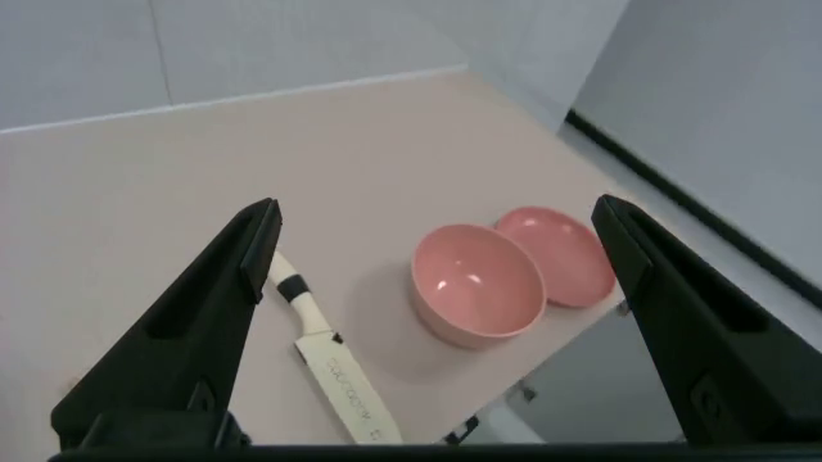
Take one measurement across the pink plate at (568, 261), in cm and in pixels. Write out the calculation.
True size ≈ 16.8 cm
Opposite edges: (527, 207), (599, 302)
Size in pixels = √((599 − 527)² + (302 − 207)²) = 119 px
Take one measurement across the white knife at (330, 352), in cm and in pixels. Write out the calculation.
True size ≈ 4.1 cm
Opposite edges: (308, 366), (344, 344)
Size in pixels = √((344 − 308)² + (366 − 344)²) = 42 px
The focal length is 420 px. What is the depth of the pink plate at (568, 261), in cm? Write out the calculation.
Distance from the camera = focal length × true size ÷ size in pixels = 420 × 16.8 ÷ 119 = 59.3 cm
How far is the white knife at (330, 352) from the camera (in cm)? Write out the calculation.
Distance from the camera = focal length × true size ÷ size in pixels = 420 × 4.1 ÷ 42 = 41.0 cm
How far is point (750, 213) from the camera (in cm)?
176.1
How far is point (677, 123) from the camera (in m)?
1.861
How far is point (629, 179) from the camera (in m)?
2.056
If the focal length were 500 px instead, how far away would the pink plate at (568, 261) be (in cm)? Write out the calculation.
Distance from the camera = focal length × true size ÷ size in pixels = 500 × 16.8 ÷ 119 = 70.6 cm
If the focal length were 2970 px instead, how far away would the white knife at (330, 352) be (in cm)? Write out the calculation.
Distance from the camera = focal length × true size ÷ size in pixels = 2970 × 4.1 ÷ 42 = 289.9 cm
